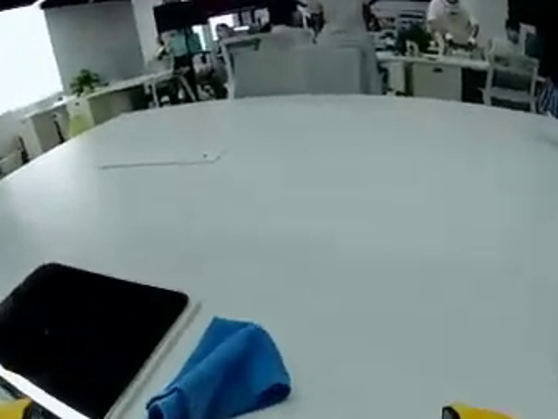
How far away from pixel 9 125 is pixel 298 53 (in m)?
4.843

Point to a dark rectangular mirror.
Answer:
[75,338]

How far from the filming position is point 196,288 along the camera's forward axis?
11.75 inches

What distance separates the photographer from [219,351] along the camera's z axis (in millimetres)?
200

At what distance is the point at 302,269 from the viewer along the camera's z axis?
314mm

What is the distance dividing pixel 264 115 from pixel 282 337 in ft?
2.276

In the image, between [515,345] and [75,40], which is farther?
[75,40]

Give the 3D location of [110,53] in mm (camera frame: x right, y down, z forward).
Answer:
(-2807, -2856, 5193)

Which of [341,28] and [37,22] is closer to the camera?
[341,28]

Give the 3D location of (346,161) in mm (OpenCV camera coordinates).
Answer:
(107, -76, 536)

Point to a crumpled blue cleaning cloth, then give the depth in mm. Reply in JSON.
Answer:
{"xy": [219, 380], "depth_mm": 187}

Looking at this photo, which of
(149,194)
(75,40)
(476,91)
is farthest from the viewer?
(75,40)

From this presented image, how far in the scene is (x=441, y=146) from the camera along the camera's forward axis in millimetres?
590

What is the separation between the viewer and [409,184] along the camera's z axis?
0.455 meters

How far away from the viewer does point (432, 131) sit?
26.36 inches

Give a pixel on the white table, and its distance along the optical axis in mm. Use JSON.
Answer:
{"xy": [370, 232], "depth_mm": 361}

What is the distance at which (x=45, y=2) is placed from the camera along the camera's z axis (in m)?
4.037

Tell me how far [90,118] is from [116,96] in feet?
1.833

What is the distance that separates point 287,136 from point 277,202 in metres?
0.279

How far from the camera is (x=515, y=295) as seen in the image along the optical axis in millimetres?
259
